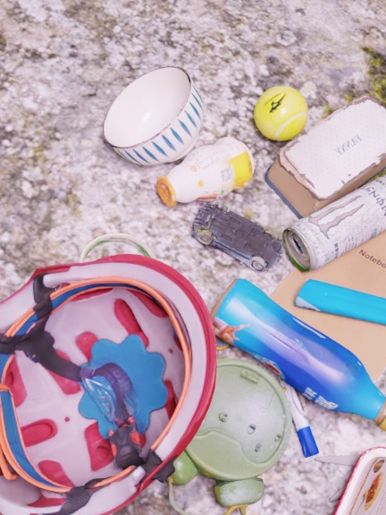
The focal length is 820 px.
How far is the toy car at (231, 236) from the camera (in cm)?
90.8
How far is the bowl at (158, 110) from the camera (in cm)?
91.3
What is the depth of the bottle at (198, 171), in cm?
91.4
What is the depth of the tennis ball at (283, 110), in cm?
98.1
